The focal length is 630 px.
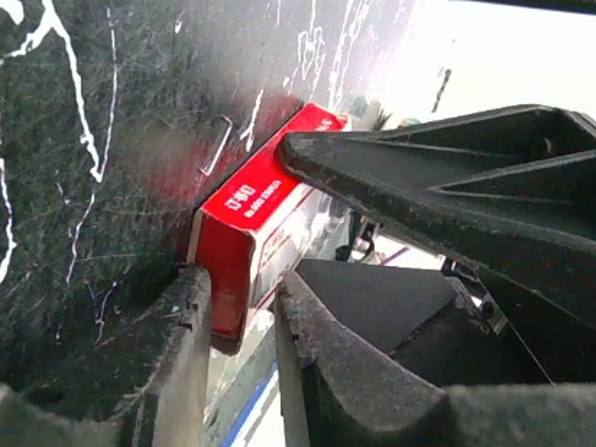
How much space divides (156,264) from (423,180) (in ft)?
0.228

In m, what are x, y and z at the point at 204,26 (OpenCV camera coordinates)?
(-0.016, -0.033, 0.104)

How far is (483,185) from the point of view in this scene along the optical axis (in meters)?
0.157

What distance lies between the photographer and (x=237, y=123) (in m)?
0.139

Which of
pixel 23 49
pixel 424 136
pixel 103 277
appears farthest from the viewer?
pixel 424 136

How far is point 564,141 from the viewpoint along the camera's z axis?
175 millimetres

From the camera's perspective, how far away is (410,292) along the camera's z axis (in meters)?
0.194

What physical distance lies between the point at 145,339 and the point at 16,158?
3.7 cm

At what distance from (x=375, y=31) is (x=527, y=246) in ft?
0.455

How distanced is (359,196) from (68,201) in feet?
0.256

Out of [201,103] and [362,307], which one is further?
[362,307]

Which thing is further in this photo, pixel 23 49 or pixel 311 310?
pixel 311 310

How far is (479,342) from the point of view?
18.4 cm

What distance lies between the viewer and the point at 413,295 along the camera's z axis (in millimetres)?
193

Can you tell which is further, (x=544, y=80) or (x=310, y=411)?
(x=544, y=80)

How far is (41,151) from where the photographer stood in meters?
0.075

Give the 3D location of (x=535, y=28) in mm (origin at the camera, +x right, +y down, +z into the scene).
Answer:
(260, -215, 699)

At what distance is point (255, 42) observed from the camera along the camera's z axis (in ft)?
0.425

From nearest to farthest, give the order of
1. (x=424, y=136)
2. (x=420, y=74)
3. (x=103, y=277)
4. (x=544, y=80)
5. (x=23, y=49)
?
(x=23, y=49), (x=103, y=277), (x=424, y=136), (x=420, y=74), (x=544, y=80)

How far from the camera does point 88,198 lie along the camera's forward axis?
9.0cm

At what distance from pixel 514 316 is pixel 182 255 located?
102 millimetres

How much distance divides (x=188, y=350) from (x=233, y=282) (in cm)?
4.3

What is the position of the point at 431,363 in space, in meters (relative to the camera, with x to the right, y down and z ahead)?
(0.035, 0.037, 0.171)
